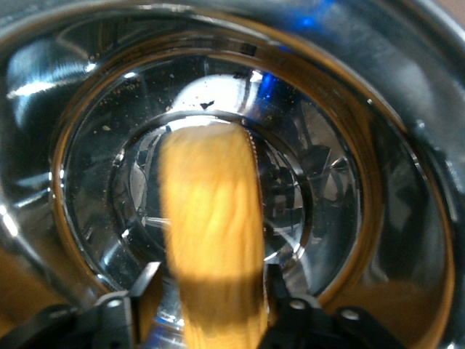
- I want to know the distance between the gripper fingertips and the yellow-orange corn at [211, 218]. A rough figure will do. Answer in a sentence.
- The yellow-orange corn at [211, 218] sits 0.05 m from the gripper's fingertips.
